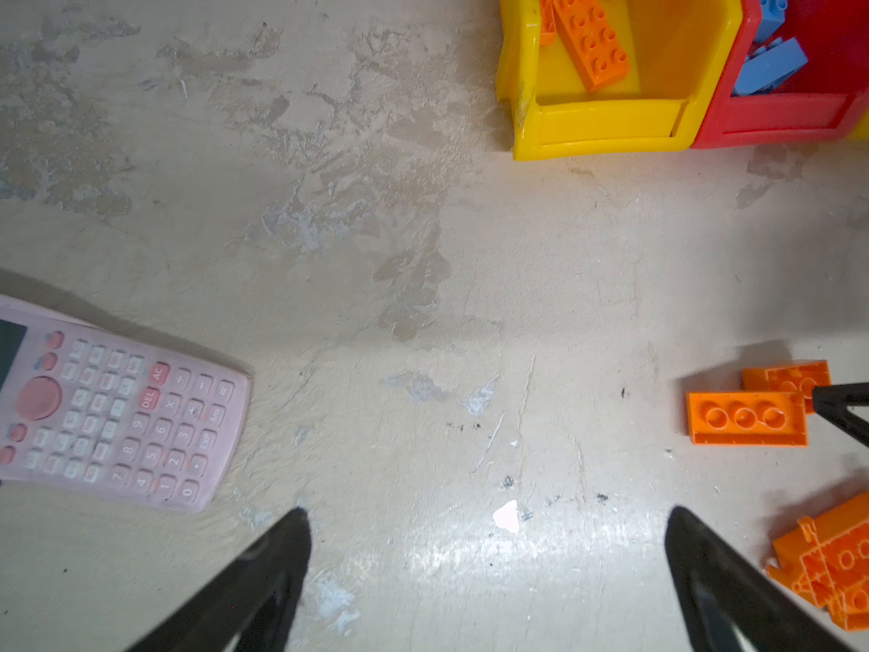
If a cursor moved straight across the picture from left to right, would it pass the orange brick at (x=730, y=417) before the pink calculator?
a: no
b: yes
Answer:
a
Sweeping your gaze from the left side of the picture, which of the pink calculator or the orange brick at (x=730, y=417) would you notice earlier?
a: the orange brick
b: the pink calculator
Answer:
b
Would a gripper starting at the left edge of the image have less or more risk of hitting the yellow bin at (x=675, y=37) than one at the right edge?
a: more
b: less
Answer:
b
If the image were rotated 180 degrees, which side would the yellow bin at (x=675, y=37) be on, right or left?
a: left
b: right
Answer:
a
